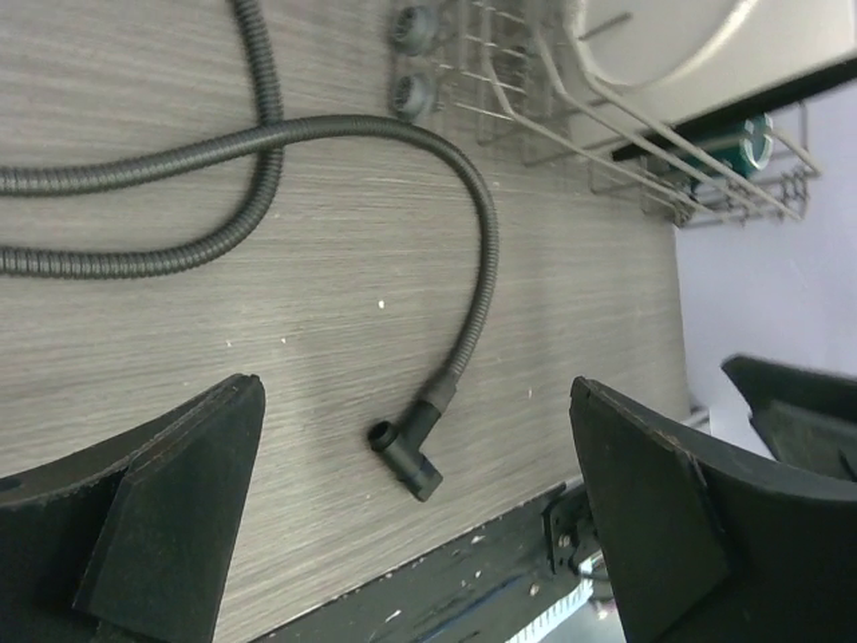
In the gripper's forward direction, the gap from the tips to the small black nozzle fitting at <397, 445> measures three inches.
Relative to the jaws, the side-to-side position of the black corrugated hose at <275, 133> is three inches to the left.
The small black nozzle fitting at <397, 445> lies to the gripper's left.
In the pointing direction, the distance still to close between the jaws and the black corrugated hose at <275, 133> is eight inches.
